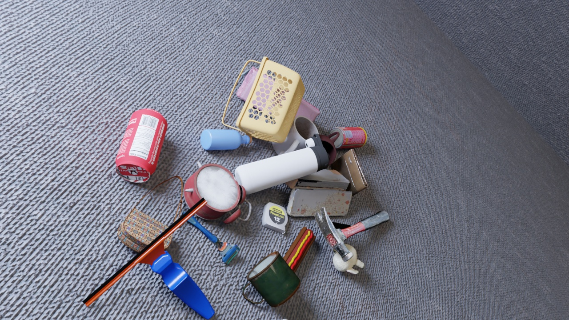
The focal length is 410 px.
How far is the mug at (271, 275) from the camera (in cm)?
83.8
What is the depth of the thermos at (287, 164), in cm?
97.3
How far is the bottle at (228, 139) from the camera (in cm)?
97.6
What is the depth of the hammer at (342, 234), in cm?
110.2
